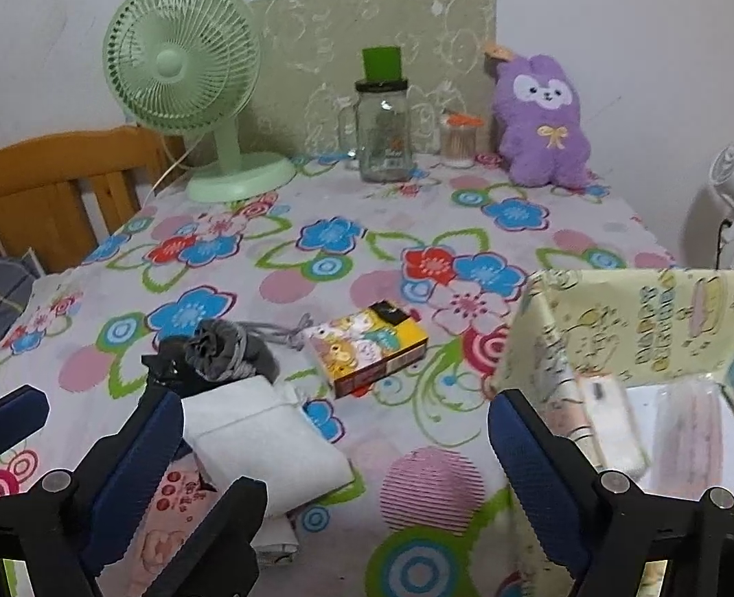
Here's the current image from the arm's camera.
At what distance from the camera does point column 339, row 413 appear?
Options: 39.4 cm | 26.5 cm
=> 26.5 cm
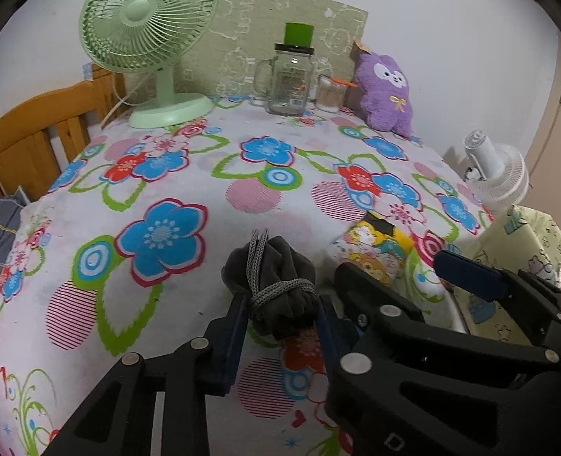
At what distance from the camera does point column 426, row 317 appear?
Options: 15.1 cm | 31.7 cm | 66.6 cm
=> 15.1 cm
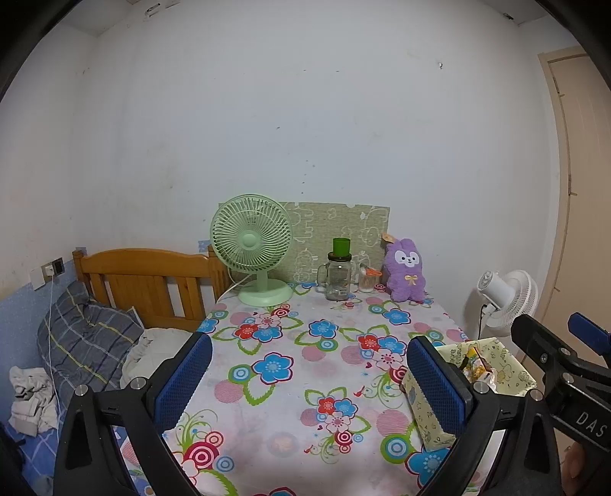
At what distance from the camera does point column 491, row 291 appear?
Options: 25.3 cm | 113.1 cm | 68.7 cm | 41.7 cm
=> 68.7 cm
